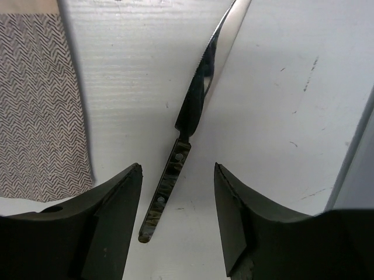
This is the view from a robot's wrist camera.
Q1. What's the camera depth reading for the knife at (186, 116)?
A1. 6.8 in

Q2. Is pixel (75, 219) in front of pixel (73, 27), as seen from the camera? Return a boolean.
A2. True

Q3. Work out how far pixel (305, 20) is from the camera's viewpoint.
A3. 6.0 in

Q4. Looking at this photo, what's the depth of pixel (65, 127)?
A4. 6.7 in

